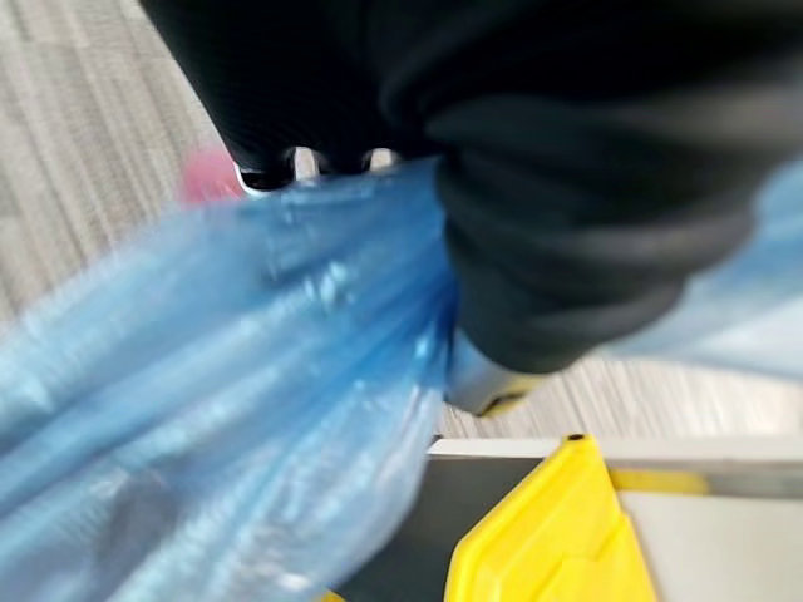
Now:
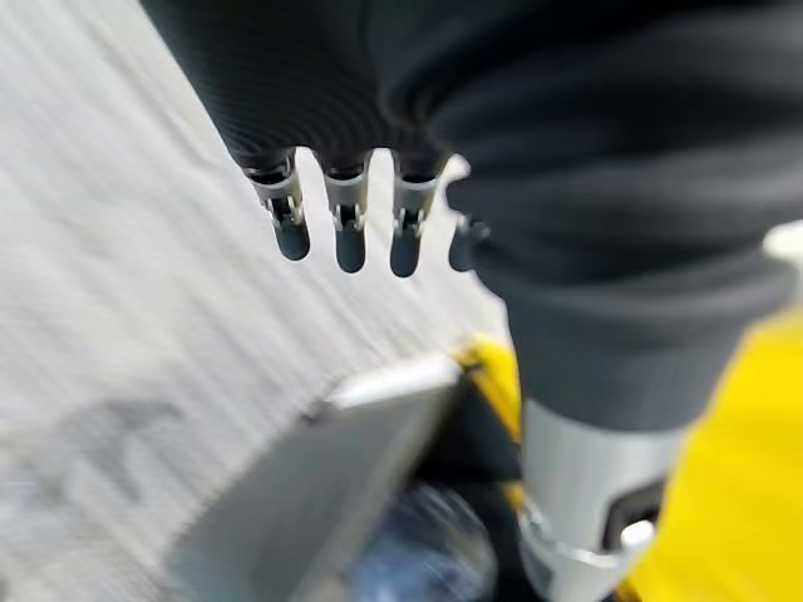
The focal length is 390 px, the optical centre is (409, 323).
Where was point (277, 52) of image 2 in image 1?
on the gripper
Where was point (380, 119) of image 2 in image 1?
on the gripper
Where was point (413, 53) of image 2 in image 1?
on the gripper
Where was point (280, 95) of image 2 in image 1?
on the gripper
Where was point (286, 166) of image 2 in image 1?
on the gripper
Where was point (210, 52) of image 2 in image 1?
on the gripper
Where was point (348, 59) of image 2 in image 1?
on the gripper
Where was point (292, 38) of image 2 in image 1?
on the gripper
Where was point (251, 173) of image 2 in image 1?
on the gripper
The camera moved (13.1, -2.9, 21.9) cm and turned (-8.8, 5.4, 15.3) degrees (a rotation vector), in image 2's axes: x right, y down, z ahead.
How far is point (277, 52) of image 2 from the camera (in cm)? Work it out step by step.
In image 1: it moves with the camera, so can't triangulate
Depth ~ 5.3 cm
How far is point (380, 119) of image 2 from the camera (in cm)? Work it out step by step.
In image 1: it moves with the camera, so can't triangulate
Depth ~ 7.1 cm
